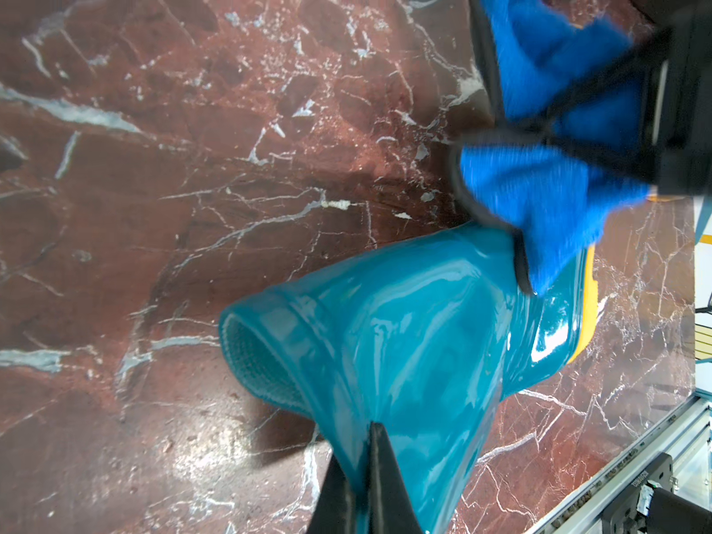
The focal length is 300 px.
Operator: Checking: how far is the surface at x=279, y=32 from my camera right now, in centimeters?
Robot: 17.7 centimeters.
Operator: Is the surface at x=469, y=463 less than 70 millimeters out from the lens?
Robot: No.
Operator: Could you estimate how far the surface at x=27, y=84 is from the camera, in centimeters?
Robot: 12.9 centimeters.
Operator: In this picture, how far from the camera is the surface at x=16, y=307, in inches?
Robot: 5.0 inches.
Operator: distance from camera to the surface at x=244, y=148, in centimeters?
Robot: 16.9 centimeters.
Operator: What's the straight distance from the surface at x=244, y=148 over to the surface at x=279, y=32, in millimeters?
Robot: 70 millimeters.
